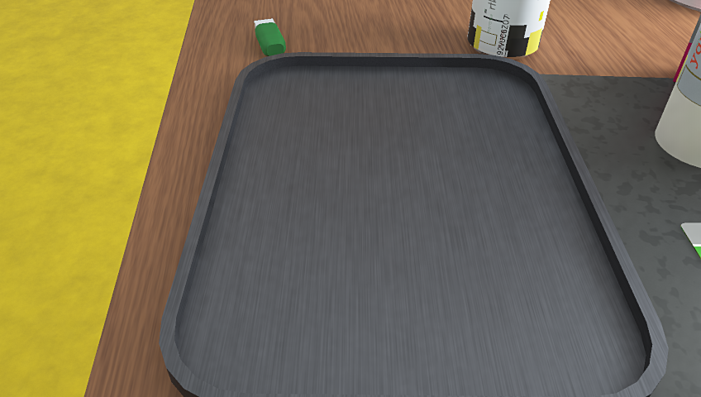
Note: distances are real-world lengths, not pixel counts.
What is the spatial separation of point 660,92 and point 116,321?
413 mm

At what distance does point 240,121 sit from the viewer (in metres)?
0.409

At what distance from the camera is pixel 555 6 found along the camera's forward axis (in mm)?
573

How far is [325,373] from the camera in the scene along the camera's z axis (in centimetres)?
25.9

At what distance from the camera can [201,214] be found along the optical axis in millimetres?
324

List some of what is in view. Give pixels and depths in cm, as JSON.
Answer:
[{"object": "tray", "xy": [403, 241], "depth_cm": 32.1}]

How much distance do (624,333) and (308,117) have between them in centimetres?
24.2

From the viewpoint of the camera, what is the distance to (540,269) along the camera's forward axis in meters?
0.306

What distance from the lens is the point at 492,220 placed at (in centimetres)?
33.4

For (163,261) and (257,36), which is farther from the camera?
(257,36)

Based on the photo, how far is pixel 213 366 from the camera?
0.857 ft

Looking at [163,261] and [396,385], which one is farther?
[163,261]

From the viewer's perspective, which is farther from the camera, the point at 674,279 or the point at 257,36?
the point at 257,36

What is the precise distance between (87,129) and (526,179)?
1342 millimetres

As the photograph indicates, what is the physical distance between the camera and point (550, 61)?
19.20 inches

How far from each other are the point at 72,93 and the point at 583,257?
1.573m

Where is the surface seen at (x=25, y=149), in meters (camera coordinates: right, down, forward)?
(-0.776, -0.117, 1.389)

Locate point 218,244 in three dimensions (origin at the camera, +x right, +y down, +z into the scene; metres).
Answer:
(-0.072, 0.025, 0.318)
